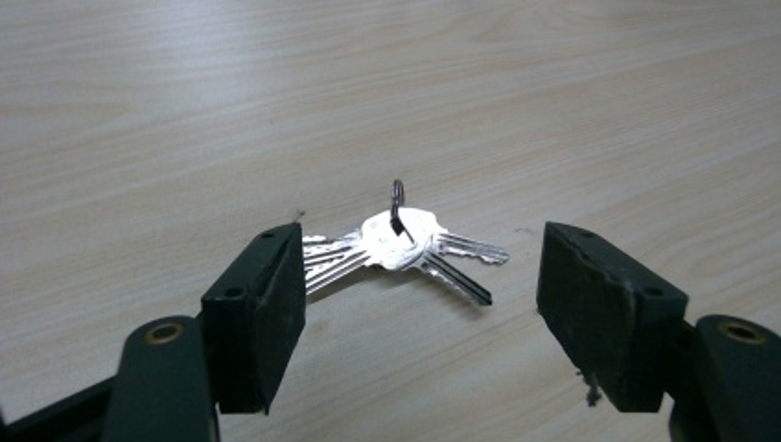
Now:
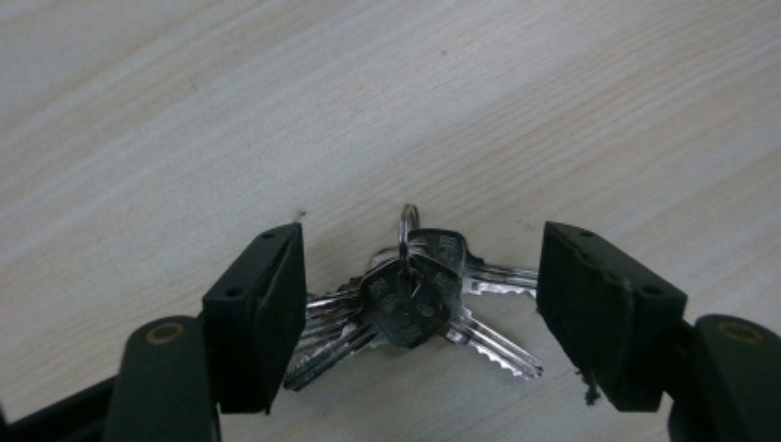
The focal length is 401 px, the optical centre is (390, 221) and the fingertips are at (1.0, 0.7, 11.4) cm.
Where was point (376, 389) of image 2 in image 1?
[363, 312]
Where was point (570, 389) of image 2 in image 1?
[522, 330]
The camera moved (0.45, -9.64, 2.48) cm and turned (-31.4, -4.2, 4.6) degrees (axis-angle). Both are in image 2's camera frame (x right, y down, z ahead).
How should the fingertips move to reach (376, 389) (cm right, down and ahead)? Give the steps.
Same point in image 1: (363, 312)
Lens distortion: small
Corrected for the turn = (363, 312) rotated by (31.4, 4.2, -4.6) degrees = (391, 87)
Disparity in y = 87 - 389 = -302 px
Pixels from centre = 87 - 221 = -134 px
Depth = (focal length · move down - pixels from centre · move ahead) / disparity = (401 · (-9.64) - (-134) · 2.48) / (-302) = (-3865.64 - (-332.32)) / (-302) = -3533.32 / (-302) = 11.7 cm
Right of the camera = (x - centre x) · depth / focal length = (376 - 390) · 11.7 / 401 = -0.4 cm
Down from the camera = (y - centre y) · depth / focal length = (389 - 221) · 11.7 / 401 = 4.9 cm
Offset = (right, down, depth) - fingertips = (-0.4, 4.9, 11.7) - (1.0, 0.7, 11.4) = (-1.4, 4.2, 0.3) cm
Is that point where the fingertips would close? no
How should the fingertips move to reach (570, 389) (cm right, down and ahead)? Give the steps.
Same point in image 1: (522, 330)
Lens distortion: small
Corrected for the turn = (522, 330) rotated by (31.4, 4.2, -4.6) degrees = (557, 92)
Disparity in y = 92 - 389 = -297 px
Pixels from centre = 92 - 221 = -129 px
Depth = (focal length · move down - pixels from centre · move ahead) / disparity = (401 · (-9.64) - (-129) · 2.48) / (-297) = (-3865.64 - (-319.92)) / (-297) = -3545.72 / (-297) = 11.9 cm
Right of the camera = (x - centre x) · depth / focal length = (570 - 390) · 11.9 / 401 = 5.3 cm
Down from the camera = (y - centre y) · depth / focal length = (389 - 221) · 11.9 / 401 = 5.0 cm
Offset = (right, down, depth) - fingertips = (5.3, 5.0, 11.9) - (1.0, 0.7, 11.4) = (4.3, 4.3, 0.5) cm
Is that point where the fingertips would close? no
